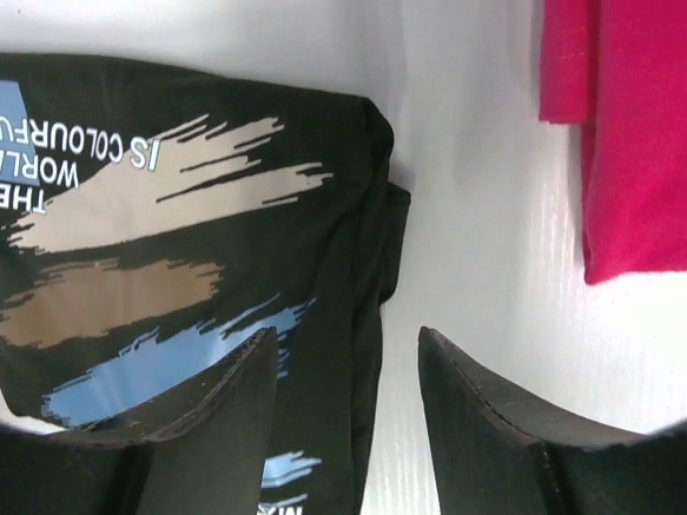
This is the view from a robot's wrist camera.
The red t-shirt at (x=652, y=142), relative to the gripper: left side or right side? Right.
Along the direction of approach, how far does the red t-shirt at (x=652, y=142) lie ahead of the tips? About 3.9 cm.
